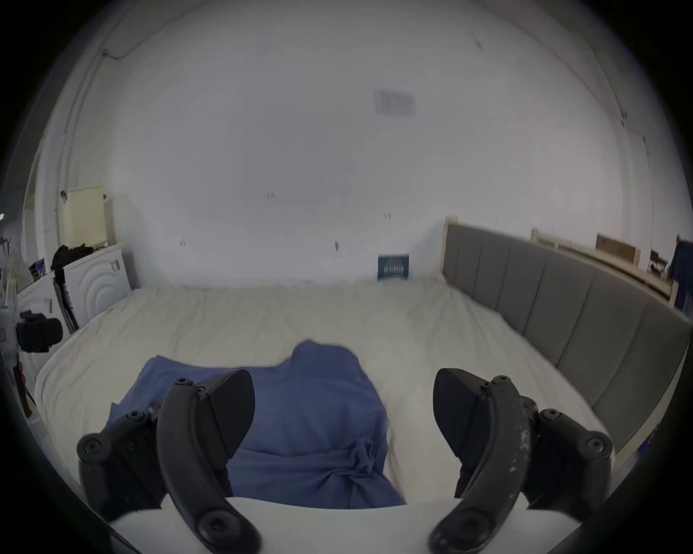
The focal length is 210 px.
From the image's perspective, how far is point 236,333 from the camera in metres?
0.587

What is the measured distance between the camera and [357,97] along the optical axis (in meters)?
0.804

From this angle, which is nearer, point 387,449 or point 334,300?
point 387,449

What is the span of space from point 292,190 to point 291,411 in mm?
957

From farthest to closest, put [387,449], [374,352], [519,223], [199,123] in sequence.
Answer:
[519,223] > [199,123] > [374,352] > [387,449]

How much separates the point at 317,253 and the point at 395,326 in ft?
2.008

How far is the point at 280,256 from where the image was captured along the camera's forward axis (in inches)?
41.96

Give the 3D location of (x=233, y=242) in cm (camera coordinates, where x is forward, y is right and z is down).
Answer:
(102.3, -63.3, -19.8)

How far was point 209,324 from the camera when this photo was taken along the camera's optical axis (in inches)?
24.64

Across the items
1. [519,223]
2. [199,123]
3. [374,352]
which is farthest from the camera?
[519,223]

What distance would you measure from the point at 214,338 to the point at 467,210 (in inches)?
53.69

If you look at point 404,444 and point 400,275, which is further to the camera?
point 400,275

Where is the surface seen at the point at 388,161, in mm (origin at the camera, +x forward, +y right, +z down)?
(935, 217, -603)

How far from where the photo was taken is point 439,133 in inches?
34.68

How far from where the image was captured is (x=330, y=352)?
476mm

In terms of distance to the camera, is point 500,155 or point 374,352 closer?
point 374,352

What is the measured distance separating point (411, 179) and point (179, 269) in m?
1.513

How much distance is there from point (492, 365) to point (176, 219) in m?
1.630

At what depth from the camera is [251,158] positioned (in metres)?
0.885

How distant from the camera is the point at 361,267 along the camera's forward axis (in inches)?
43.78

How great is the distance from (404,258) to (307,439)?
0.990m

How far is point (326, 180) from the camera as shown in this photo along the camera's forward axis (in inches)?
37.69

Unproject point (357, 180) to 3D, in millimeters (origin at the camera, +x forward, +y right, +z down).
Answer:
(964, 56, -495)
